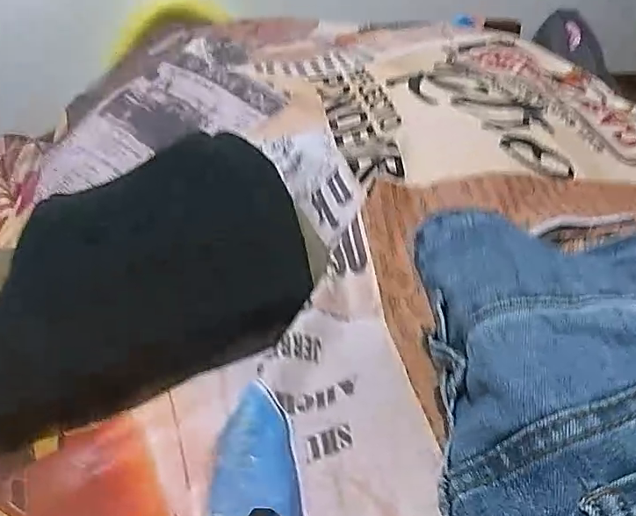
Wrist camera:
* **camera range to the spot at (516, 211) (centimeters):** 36.0
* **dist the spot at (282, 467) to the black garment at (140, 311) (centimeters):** 14.7
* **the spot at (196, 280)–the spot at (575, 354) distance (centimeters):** 23.8
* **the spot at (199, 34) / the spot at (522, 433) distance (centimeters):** 73.1
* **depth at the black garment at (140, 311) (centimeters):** 32.2
